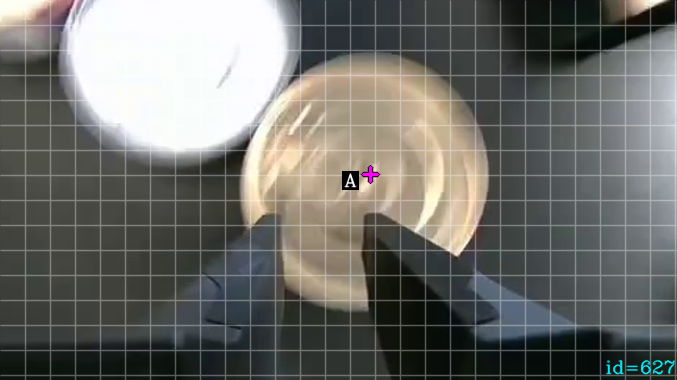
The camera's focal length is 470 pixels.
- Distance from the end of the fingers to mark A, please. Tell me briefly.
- The distance from the fingertips to mark A is 4.4 centimetres.
